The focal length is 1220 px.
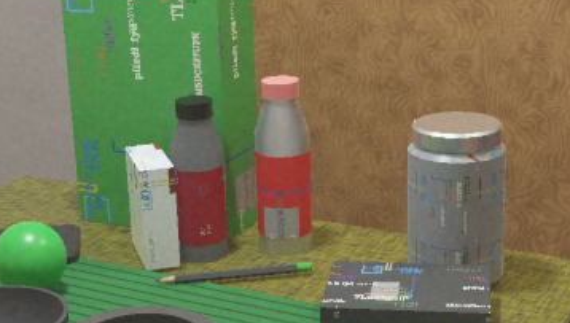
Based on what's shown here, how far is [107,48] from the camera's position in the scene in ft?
3.39

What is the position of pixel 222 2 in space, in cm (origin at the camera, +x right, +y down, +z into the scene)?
(-5.1, -12.8, 98.5)

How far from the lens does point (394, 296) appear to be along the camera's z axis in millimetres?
850

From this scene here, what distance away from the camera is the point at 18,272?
2.953 ft

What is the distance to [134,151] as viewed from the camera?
3.260 ft

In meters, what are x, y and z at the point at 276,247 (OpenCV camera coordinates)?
(-0.007, 0.070, 0.999)

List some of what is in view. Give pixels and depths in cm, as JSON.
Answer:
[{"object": "bottle", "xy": [282, 171], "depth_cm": 97.8}]

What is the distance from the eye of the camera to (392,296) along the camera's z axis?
850 mm

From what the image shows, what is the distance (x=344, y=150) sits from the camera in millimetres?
1267

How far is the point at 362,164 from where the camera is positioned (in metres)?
1.26

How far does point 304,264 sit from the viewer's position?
3.138ft
